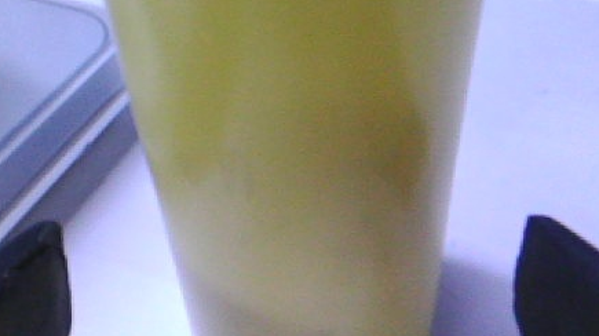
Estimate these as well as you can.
**lateral delta fingertips to the scale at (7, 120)
[cm] Roughly is fine.**
The lateral offset of the scale from the gripper fingertips is 8 centimeters left.

**How much farther forward along the tool axis is the scale than the fingertips? [cm] Roughly is fine.**
Projected onto the approach axis, the distance from the fingertips to the scale comes to 8 centimeters.

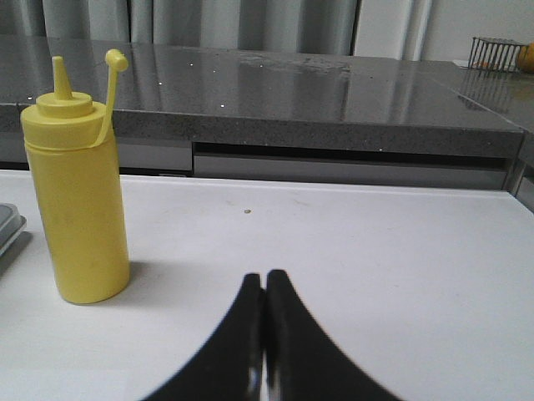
**lateral delta fingertips to the bottle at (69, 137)
[cm] Roughly is fine.**
The lateral offset of the bottle from the gripper fingertips is 14 centimeters left.

**How much farther forward along the tool axis is the bottle than the fingertips? [cm] Roughly is fine.**
Projected onto the approach axis, the distance from the fingertips to the bottle comes to 19 centimeters.

